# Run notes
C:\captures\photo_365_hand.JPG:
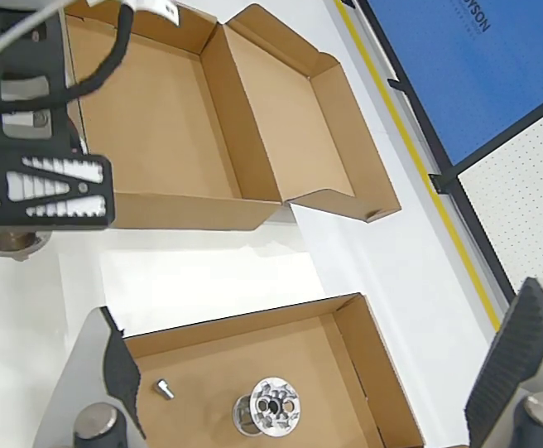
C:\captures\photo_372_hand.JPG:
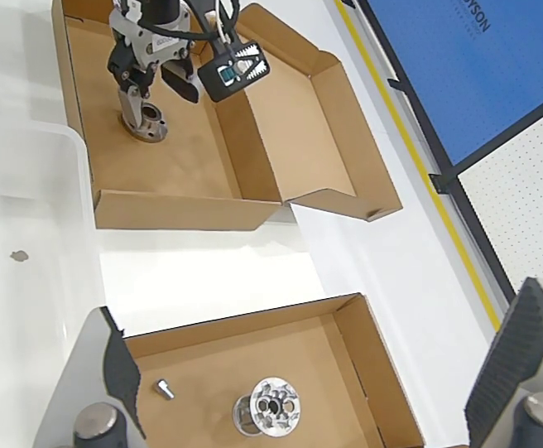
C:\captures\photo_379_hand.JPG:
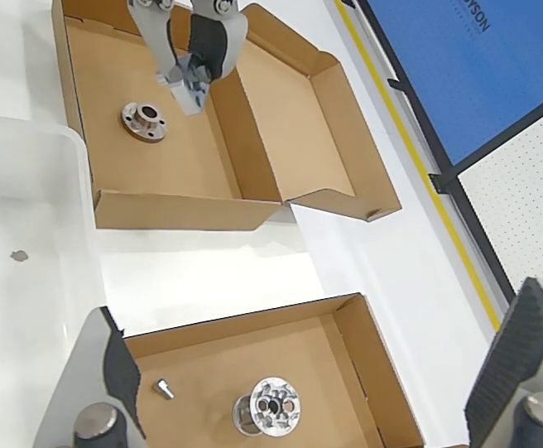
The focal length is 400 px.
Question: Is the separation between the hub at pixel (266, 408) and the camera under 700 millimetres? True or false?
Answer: True

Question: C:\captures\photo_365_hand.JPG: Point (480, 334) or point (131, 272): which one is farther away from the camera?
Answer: Point (480, 334)

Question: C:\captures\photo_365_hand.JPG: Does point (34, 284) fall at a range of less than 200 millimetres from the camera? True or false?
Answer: False

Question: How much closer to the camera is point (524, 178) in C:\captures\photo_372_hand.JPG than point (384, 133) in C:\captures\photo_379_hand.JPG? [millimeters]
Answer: 299 millimetres

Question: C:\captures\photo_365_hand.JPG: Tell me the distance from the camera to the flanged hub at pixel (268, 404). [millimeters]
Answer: Approx. 376 millimetres

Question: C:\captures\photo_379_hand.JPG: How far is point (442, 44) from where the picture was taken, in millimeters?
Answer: Approx. 2135 millimetres

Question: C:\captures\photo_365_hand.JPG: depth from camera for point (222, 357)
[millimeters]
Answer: Approx. 427 millimetres

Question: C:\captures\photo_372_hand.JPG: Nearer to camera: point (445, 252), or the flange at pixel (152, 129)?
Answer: The flange at pixel (152, 129)

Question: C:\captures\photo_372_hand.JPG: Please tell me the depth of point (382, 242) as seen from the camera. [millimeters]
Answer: Approx. 1693 millimetres

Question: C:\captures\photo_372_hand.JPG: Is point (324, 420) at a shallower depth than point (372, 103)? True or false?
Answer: True

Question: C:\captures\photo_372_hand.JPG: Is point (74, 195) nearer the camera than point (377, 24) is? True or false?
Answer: True

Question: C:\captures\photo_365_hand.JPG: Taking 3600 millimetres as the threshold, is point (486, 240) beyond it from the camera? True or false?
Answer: False

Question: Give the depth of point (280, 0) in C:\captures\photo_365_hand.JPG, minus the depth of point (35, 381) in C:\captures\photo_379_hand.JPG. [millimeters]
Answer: 1746 millimetres

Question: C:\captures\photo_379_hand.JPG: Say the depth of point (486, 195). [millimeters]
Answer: Approx. 1932 millimetres

